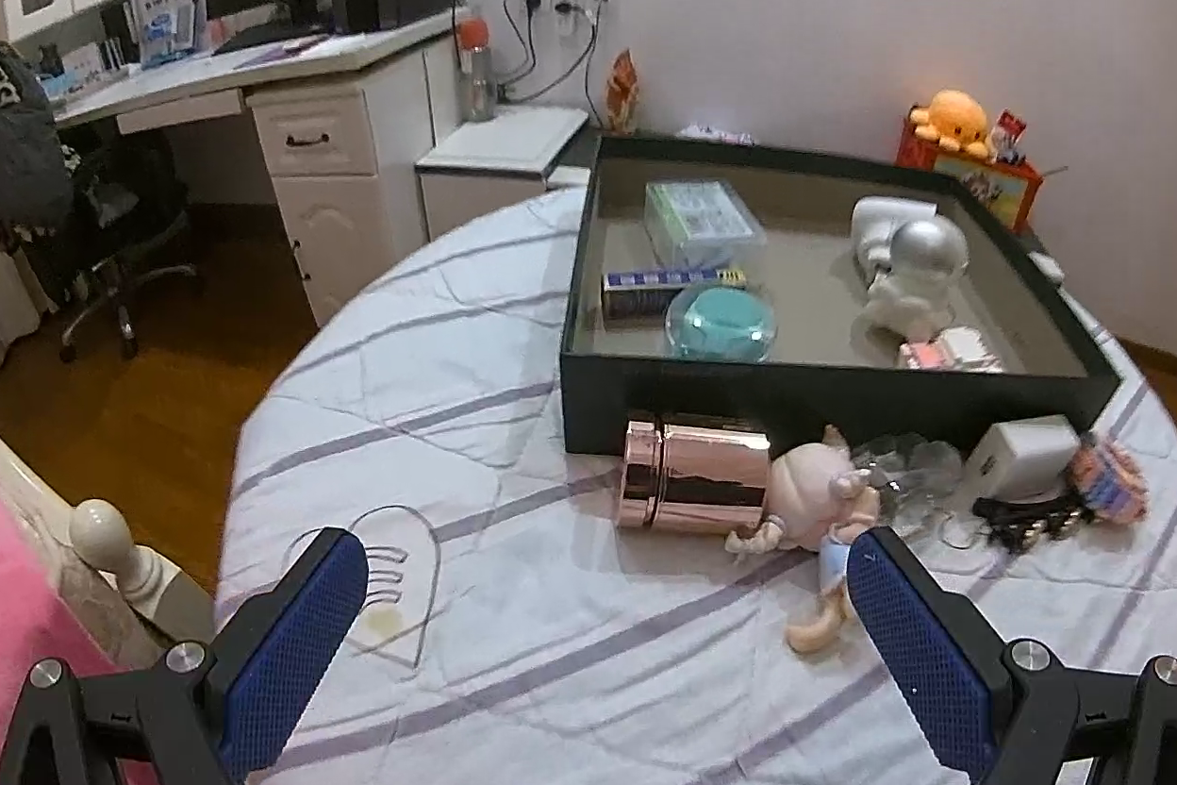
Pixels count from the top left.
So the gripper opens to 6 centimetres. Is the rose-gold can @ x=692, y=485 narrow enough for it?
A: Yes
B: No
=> A
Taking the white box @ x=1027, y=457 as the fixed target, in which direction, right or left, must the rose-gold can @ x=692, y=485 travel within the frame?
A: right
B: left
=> A
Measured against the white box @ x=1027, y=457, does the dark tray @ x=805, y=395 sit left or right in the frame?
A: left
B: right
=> A
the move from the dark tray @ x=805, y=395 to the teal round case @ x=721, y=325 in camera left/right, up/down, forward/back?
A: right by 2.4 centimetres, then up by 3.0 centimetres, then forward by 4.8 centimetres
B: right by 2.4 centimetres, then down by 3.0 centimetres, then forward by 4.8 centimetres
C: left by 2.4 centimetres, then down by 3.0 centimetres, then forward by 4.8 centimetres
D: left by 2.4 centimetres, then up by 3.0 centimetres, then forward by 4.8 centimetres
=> D
